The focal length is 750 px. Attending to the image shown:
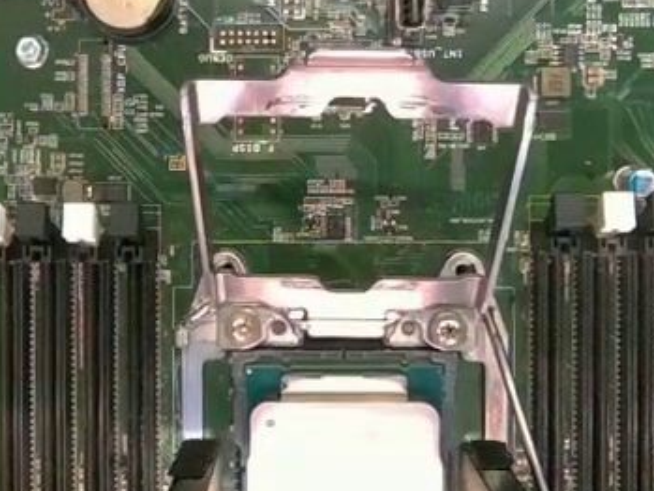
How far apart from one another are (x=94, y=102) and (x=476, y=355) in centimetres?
10.7

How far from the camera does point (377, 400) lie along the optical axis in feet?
0.56

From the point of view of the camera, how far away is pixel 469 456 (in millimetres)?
151

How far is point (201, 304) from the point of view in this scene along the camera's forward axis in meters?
0.17

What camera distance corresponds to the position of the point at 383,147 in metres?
0.17

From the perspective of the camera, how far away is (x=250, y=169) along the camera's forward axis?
174 mm

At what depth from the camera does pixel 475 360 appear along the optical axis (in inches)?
6.92

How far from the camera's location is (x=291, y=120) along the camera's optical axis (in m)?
0.17

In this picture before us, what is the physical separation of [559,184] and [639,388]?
50 millimetres

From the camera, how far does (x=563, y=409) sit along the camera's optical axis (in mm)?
177

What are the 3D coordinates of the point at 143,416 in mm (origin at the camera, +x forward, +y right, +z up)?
(177, -43, -40)

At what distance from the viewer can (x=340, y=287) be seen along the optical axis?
0.18m

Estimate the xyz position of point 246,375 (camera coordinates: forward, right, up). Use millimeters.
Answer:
(172, -18, -29)

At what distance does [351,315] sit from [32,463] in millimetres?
83

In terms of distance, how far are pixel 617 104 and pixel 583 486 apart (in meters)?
0.09

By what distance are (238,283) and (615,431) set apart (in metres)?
0.09

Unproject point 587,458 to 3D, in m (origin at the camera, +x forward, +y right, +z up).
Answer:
(0.177, 0.060, -0.049)

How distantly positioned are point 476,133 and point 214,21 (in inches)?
2.64
